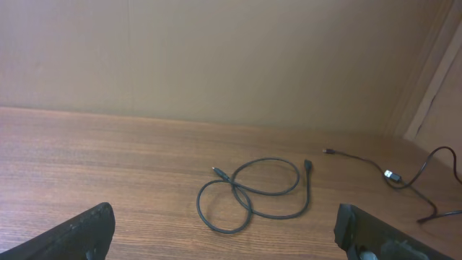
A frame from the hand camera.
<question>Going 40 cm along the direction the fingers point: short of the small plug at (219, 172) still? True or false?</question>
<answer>false</answer>
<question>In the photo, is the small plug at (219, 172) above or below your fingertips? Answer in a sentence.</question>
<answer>The small plug at (219, 172) appears above the fingertips in the photo.</answer>
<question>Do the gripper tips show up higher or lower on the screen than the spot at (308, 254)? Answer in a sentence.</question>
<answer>In the picture, the gripper tips appear higher than the spot at (308, 254).</answer>
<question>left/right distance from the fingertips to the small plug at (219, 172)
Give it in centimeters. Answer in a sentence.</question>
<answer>The arm's lateral step to align the jaws with the small plug at (219, 172) is 2.0 cm to the left.</answer>
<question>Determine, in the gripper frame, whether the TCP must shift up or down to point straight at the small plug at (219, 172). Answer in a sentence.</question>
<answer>In the tool frame, the vertical direction toward the small plug at (219, 172) is down.</answer>
